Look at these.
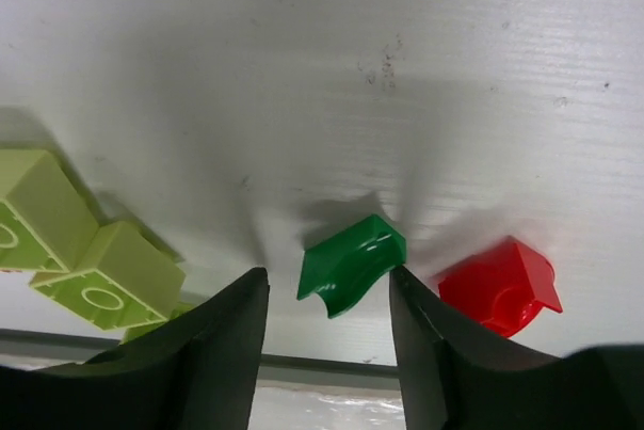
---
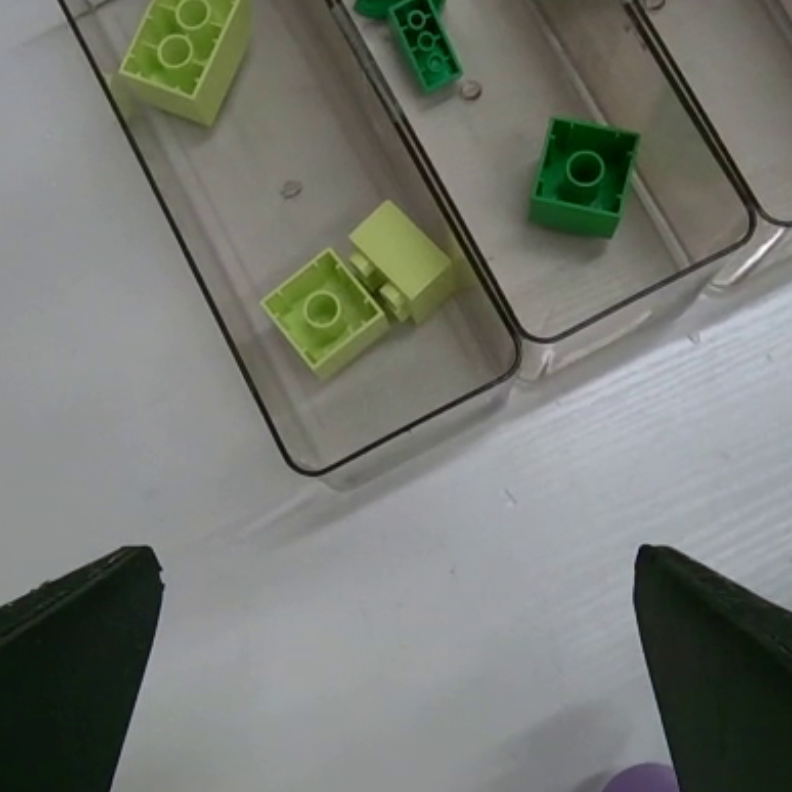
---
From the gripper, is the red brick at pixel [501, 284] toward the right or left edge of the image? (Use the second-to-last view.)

right

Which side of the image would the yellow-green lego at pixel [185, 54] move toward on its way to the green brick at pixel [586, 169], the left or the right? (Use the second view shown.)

right

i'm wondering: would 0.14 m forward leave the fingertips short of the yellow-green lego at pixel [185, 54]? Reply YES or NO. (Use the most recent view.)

YES.

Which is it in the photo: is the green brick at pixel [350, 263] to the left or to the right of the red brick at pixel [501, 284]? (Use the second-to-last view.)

left

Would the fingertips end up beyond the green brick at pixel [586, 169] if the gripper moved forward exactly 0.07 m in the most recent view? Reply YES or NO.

NO.

